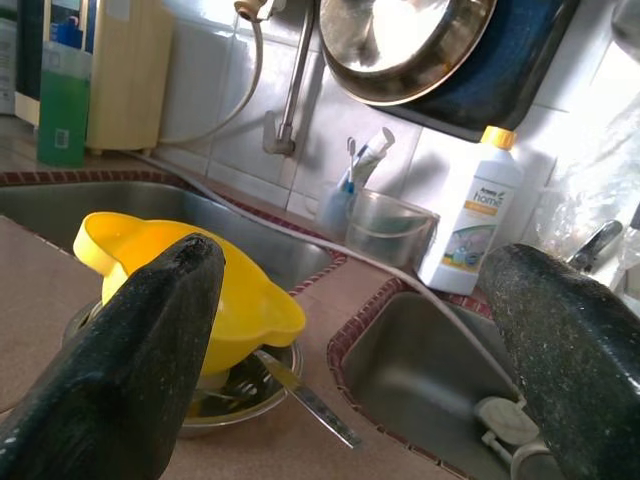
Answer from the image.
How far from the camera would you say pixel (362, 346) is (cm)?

It's roughly 42.2 cm from the lens.

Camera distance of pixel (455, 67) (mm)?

The camera is 516 mm from pixel (455, 67).

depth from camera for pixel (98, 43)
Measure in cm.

Somewhere near 61.4 cm.

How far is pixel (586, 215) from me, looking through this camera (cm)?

Roughly 48.5 cm from the viewpoint.

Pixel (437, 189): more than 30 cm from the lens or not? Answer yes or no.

Yes

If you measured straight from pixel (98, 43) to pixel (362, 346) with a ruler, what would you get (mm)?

Estimated: 592 mm.

